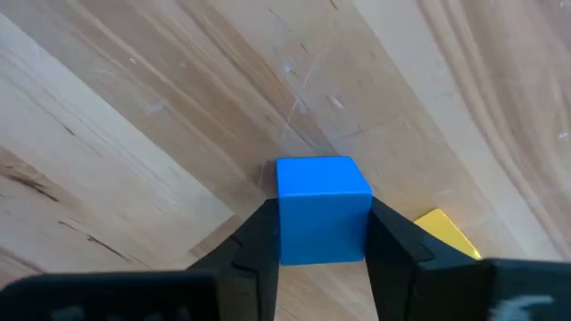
Q: I'd like the distance from the camera to the yellow block at (443, 229). Use millimeters.
A: 129
Q: Estimate the camera's range to the point at (201, 107). Use millimeters.
A: 111
Q: Where along the depth axis is the blue cube at (323, 209), counting from the camera, in millimeters?
A: 94
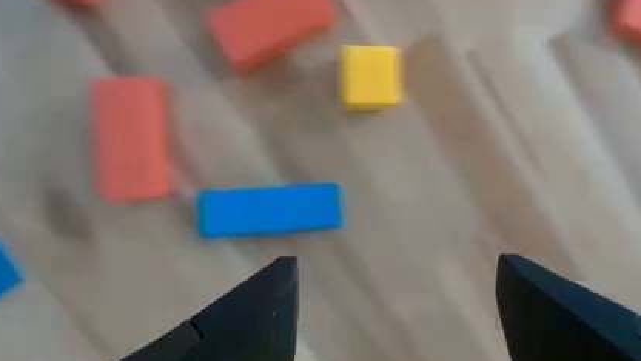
Q: I'd like the distance from the camera to the small yellow cube at (370, 76). Use millimeters.
A: 264
Q: Estimate the camera's range to the point at (333, 250). Use millimeters.
A: 295
Q: Where along the depth axis is the point at (222, 118), counting from the camera, in millimeters?
A: 288
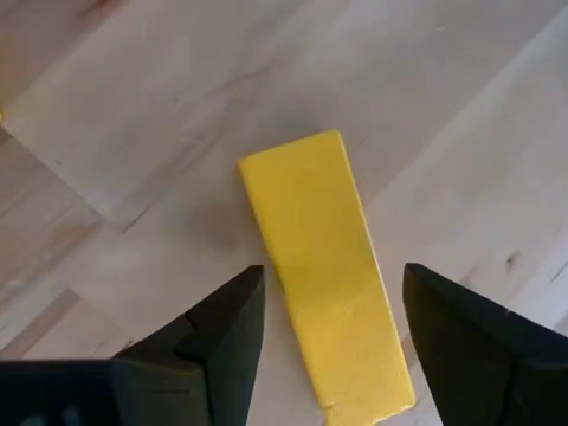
Q: I'd like the distance from the camera to the yellow bar block at (324, 272). Use millimeters.
A: 109
Q: Estimate the camera's range to the point at (46, 94). Use millimeters.
A: 107
Q: Where along the depth axis is the point at (444, 42), counting from the camera, in millimeters?
A: 123
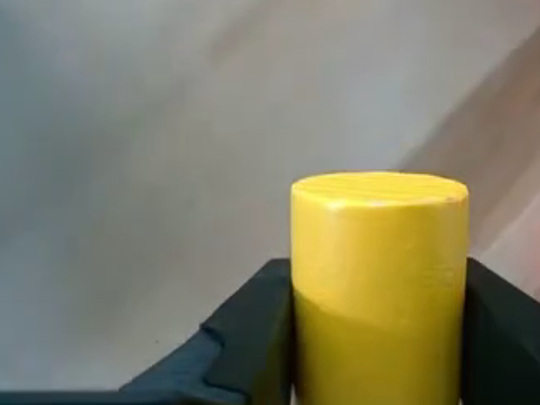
Q: I'd like the distance from the camera to the point at (168, 233). Use millimeters.
A: 172
Q: Estimate the camera's range to the yellow cylinder at (378, 290). Use millimeters.
A: 80
Q: Where along the depth axis is the point at (412, 194), counting from the camera, in millimeters?
A: 83
